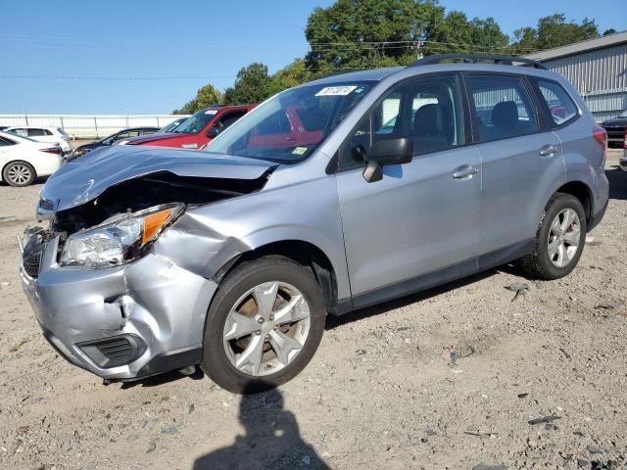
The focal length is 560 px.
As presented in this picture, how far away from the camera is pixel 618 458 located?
8.36 feet

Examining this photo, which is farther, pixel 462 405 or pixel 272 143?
pixel 272 143

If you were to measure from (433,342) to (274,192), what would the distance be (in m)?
1.62

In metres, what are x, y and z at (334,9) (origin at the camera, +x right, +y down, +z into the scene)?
(2.54, -27.28, 67.25)

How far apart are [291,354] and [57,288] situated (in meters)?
1.35

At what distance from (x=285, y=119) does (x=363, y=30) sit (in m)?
66.4

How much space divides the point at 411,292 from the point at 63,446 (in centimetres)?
234

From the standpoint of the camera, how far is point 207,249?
9.52 ft

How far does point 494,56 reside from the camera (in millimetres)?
4516

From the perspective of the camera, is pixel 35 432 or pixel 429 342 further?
pixel 429 342

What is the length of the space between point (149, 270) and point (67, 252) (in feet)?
1.64

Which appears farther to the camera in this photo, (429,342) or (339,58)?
(339,58)

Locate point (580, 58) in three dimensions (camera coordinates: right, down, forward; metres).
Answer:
(15.48, -10.25, 32.28)

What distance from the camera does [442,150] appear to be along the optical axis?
3.96 meters

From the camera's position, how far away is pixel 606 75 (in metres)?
30.3

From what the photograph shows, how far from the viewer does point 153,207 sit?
2.98 metres

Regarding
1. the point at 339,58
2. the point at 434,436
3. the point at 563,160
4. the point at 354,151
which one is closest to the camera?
the point at 434,436

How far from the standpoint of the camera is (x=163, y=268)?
280 cm

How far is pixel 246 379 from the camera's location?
3.17 meters

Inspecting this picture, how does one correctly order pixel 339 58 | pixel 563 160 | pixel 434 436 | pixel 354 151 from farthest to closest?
pixel 339 58, pixel 563 160, pixel 354 151, pixel 434 436

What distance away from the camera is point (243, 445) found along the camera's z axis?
281cm

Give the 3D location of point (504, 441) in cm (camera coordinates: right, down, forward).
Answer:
(94, 101, 273)

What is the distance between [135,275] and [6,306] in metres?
2.83
